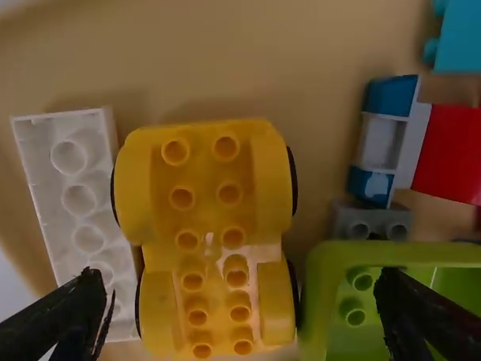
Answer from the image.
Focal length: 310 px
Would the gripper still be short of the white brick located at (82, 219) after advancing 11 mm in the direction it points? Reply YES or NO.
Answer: YES
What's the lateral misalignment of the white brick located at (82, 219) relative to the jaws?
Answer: Left by 57 mm
